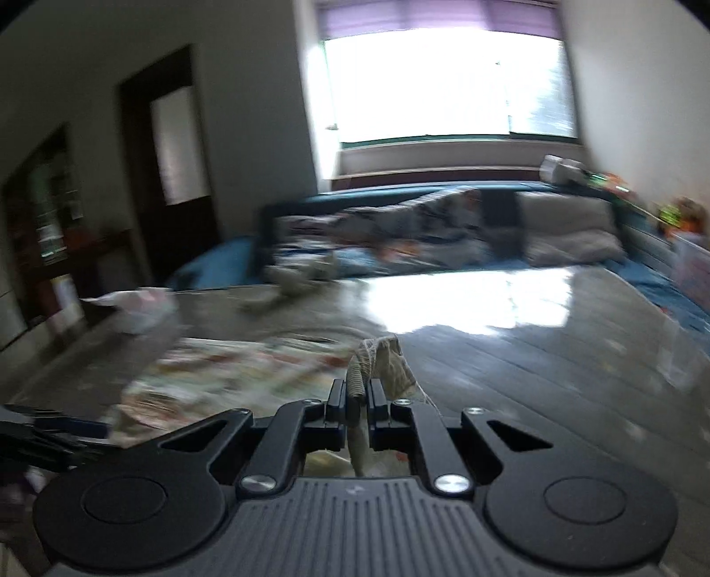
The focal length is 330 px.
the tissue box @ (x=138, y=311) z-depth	0.6 metres
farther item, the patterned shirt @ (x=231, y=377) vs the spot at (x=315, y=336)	The spot at (x=315, y=336)
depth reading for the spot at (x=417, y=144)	2.2 metres
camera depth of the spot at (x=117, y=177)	2.1 metres
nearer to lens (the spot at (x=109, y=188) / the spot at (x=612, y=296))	The spot at (x=612, y=296)
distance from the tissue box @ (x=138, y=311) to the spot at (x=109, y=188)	2.5 metres
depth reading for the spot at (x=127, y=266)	2.4 metres
